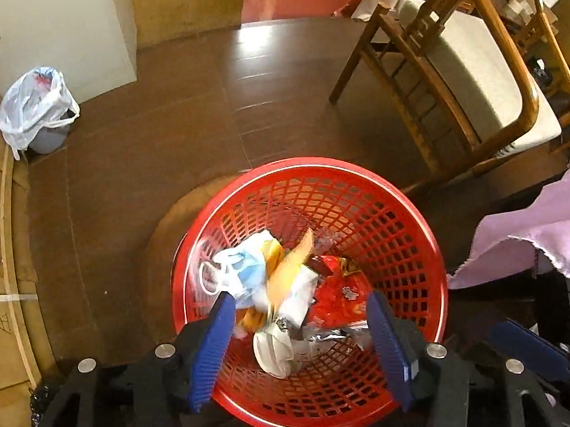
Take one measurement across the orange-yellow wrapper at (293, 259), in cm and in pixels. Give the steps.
Physical size ~ 8.8 cm
Edge pixels: (269, 304), (310, 228)
Size in the image = sqrt((310 - 269)**2 + (304 - 228)**2) = 86 px
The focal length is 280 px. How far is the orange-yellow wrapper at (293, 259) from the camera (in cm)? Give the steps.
Depth = focal length * physical size / size in the image = 280 * 8.8 / 86 = 28.7 cm
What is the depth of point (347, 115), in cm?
94.7
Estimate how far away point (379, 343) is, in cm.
9.5
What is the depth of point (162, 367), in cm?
6.5
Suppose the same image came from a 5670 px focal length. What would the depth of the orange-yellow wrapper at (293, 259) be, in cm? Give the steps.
Depth = focal length * physical size / size in the image = 5670 * 8.8 / 86 = 580.2 cm
